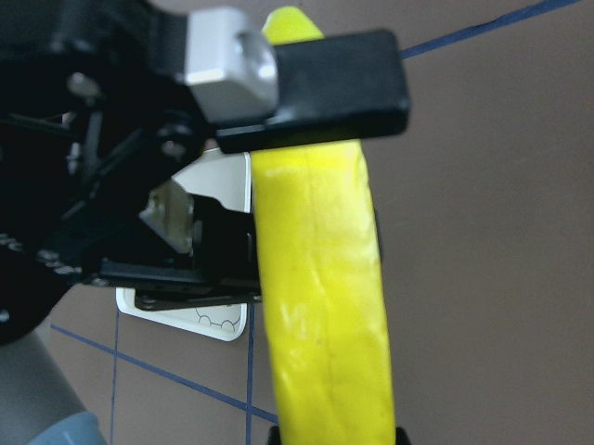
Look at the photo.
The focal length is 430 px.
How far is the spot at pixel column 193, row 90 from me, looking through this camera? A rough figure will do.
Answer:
approximately 8 centimetres
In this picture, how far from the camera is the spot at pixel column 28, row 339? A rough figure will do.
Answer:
approximately 19 centimetres
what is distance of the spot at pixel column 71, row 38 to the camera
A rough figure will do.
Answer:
approximately 7 centimetres
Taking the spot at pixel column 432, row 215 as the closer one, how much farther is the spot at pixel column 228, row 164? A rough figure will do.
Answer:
approximately 22 centimetres
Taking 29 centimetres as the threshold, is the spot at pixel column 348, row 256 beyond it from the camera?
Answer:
no
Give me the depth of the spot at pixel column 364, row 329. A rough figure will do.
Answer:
approximately 12 centimetres
